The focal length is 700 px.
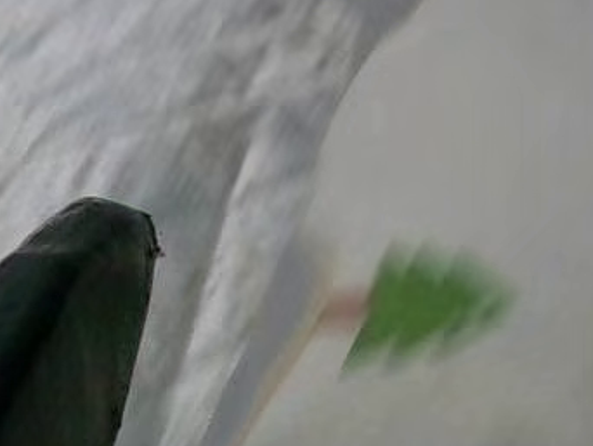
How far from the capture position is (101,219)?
8.9 cm

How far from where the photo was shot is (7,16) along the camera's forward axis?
61.3cm

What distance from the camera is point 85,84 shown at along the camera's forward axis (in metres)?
0.536

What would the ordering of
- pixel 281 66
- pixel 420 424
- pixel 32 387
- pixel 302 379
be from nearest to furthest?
pixel 32 387
pixel 420 424
pixel 302 379
pixel 281 66

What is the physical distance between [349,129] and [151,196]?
17.4 cm

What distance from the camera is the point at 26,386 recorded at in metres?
0.064

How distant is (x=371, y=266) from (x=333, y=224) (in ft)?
0.121

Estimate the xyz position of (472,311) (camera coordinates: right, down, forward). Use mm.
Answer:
(51, 25, 203)

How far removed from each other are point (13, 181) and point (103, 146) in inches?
2.40

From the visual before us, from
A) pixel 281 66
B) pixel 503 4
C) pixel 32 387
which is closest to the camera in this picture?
pixel 32 387

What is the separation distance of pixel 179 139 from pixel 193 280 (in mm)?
130

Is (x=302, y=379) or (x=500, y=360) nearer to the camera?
(x=500, y=360)

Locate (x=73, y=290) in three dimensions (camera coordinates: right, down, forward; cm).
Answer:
(-2.3, 0.7, 7.4)

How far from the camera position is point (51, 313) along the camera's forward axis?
7.0 centimetres

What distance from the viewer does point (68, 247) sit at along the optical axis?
8.0 centimetres

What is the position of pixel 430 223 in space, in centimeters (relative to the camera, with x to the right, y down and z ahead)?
(4.5, 0.0, 23.2)

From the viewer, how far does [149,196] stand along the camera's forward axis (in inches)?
17.52

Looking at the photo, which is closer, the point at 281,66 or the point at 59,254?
the point at 59,254

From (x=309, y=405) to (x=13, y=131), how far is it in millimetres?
363

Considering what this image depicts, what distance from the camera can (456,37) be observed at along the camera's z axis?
12.05 inches

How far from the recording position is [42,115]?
50.4 centimetres

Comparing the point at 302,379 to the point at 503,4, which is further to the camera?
the point at 503,4

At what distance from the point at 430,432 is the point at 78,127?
38.0cm
